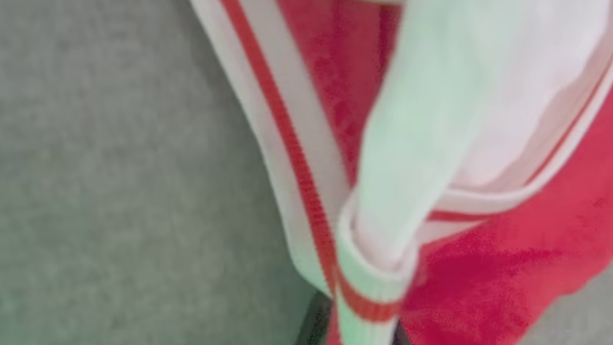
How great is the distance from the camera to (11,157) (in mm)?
97

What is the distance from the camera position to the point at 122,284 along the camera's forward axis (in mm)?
101

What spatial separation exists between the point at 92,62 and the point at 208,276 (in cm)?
4.8

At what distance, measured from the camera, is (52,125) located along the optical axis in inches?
3.94

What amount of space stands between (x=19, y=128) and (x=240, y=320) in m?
0.06

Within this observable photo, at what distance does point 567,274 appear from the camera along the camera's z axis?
0.15 meters

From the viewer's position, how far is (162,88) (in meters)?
0.11

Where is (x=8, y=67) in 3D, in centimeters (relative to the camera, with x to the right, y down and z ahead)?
(-5.4, -1.9, 9.9)

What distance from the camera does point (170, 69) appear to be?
4.36 inches

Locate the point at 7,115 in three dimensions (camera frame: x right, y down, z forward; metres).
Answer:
(-0.053, -0.010, 0.097)

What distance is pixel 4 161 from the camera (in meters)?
0.10

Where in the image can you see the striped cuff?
[365, 321]

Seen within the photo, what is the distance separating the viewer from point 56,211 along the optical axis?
9.8 centimetres

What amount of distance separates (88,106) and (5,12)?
2.1cm

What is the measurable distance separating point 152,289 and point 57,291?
1.7cm
